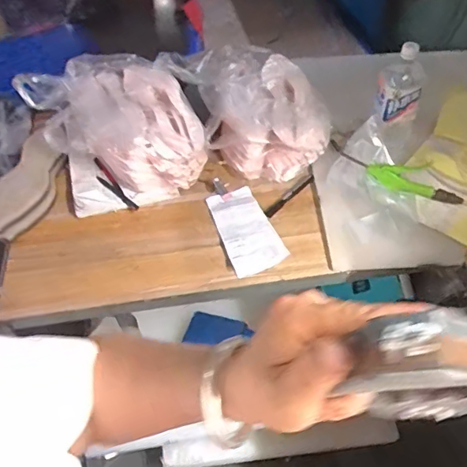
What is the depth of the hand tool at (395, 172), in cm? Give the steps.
Edge pixels: (334, 149), (463, 199)
Real size parallel to the image plane ≈ 27.0 cm
Size in pixels = sqrt((463 - 334)^2 + (199 - 149)^2) = 138 px
Focal length ≈ 490 px
Depth = focal length * real size / size in pixels = 490 * 27.0 / 138 = 95.9 cm
